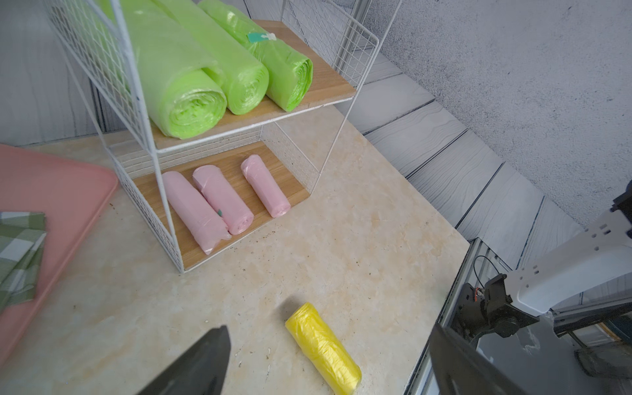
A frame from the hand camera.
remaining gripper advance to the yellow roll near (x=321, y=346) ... 14.5 cm
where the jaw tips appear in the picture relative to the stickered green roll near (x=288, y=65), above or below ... below
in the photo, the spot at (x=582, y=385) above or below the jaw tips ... below
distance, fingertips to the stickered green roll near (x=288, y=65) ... 22.6 cm
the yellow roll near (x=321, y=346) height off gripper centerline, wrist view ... 23.0 cm down
